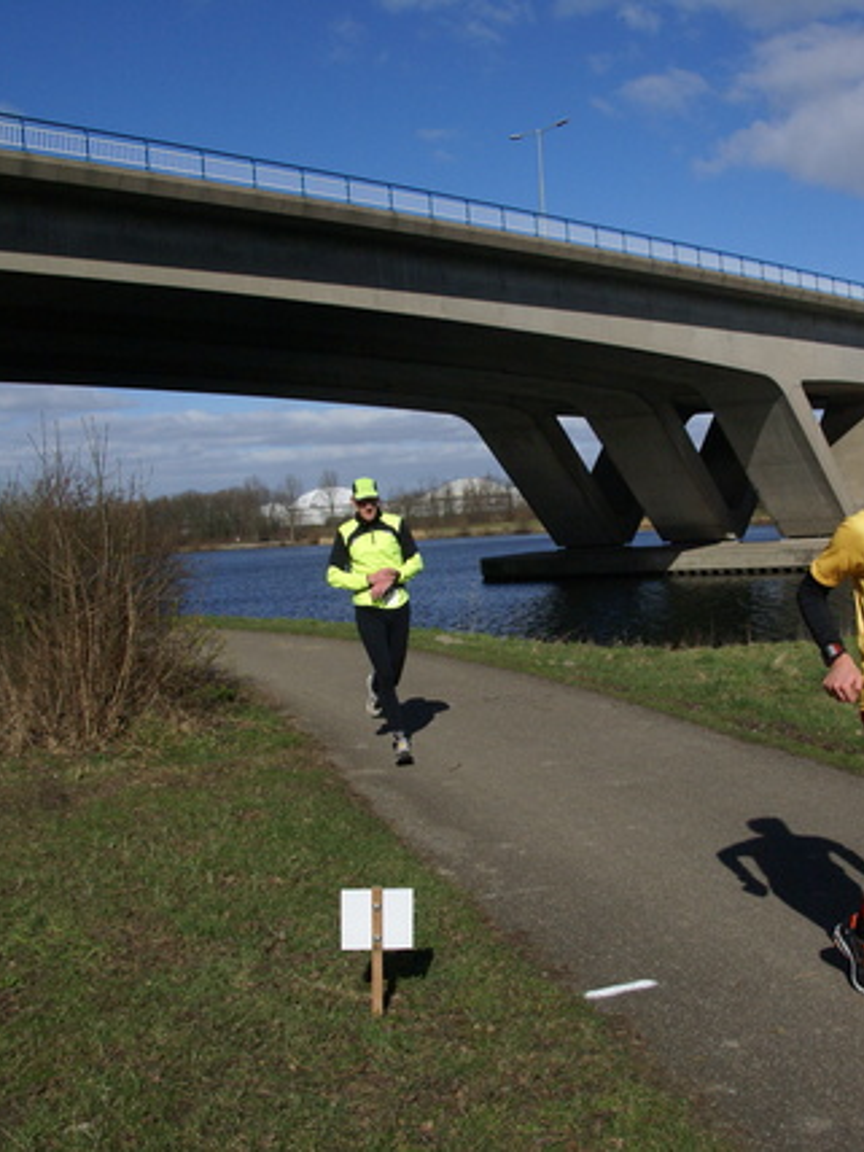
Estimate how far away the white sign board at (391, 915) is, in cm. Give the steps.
Opposite edges: (339, 917), (415, 917)
Real span ≈ 27.0 cm
Apparent span = 415 − 339 = 76 px
Focal length ≈ 1200 px
Distance = focal length × real span / apparent span = 1200 × 27.0 / 76 = 426.3 cm
